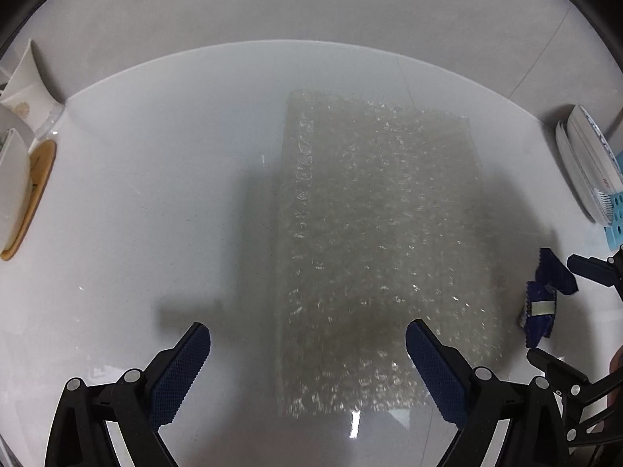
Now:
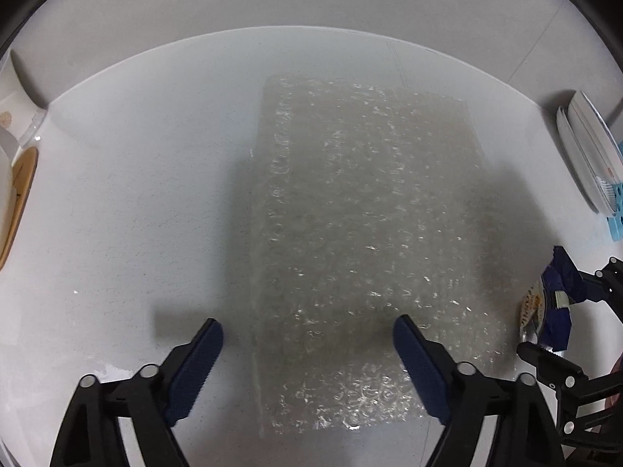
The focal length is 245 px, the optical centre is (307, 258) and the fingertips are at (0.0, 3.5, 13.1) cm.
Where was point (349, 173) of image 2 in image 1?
[363, 181]
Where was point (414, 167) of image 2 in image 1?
[419, 178]
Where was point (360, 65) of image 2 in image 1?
[372, 82]
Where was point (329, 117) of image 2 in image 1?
[346, 130]
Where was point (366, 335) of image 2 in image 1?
[376, 324]
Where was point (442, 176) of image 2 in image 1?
[444, 186]
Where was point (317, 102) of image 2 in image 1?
[335, 117]
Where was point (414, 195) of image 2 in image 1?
[419, 203]
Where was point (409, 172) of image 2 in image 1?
[415, 182]
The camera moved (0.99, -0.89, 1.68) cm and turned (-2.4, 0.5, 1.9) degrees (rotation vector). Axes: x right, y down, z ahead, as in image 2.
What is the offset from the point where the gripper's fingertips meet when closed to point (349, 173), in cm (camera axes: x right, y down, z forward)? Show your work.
Same point in image 1: (363, 181)
Lens distortion: too large to triangulate
Depth: about 13.8 cm
Right of the camera: about 2.5 cm
Down from the camera: about -5.1 cm
From the fingertips = (right, down, depth) - fingertips = (2.5, -5.1, 13.8) - (0.0, 3.5, 13.1) = (2.5, -8.6, 0.7) cm
Between the fingers? no
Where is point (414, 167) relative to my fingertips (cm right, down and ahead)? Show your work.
Same point in image 1: (419, 178)
Lens distortion: too large to triangulate
Depth: about 14.1 cm
Right of the camera: about 7.0 cm
Down from the camera: about -6.0 cm
From the fingertips = (right, down, depth) - fingertips = (7.0, -6.0, 14.1) - (0.0, 3.5, 13.1) = (7.0, -9.5, 1.0) cm
Between the fingers? no
